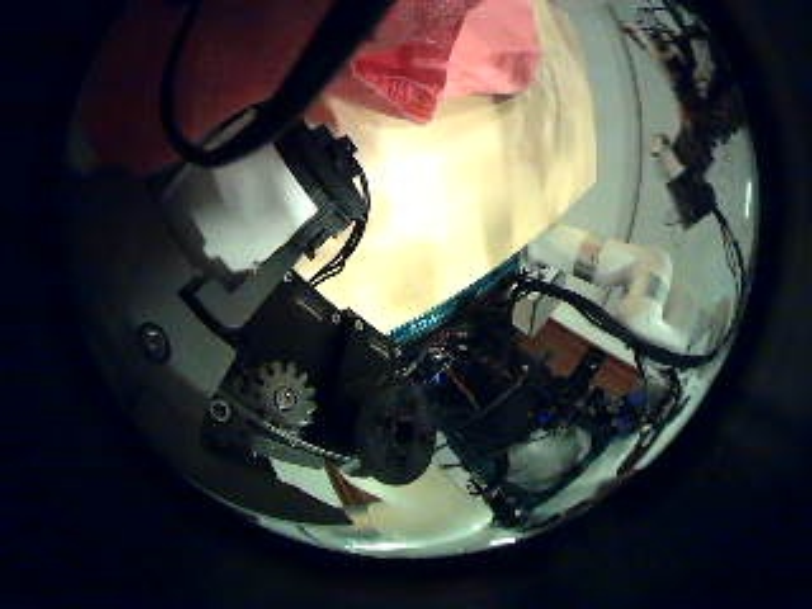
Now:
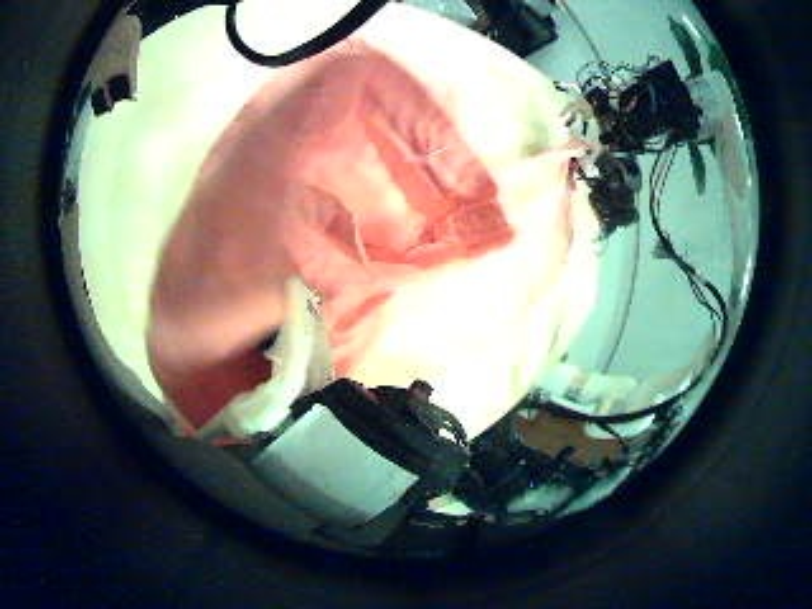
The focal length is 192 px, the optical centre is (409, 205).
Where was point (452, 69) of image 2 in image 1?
out of view
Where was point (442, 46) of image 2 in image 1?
out of view
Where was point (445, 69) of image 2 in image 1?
out of view
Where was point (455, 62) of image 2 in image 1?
out of view
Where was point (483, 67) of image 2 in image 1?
out of view
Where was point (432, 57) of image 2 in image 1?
out of view
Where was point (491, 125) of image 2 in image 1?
out of view
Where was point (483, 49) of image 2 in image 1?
out of view
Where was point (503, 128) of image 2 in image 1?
out of view
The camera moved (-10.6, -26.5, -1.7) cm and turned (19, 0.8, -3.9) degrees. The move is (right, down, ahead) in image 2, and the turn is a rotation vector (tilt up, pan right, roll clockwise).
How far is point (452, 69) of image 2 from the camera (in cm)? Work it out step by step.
In image 1: out of view, so can't triangulate
Depth ≈ 20.6 cm
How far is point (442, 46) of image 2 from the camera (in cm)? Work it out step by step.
In image 1: out of view, so can't triangulate
Depth ≈ 20.4 cm
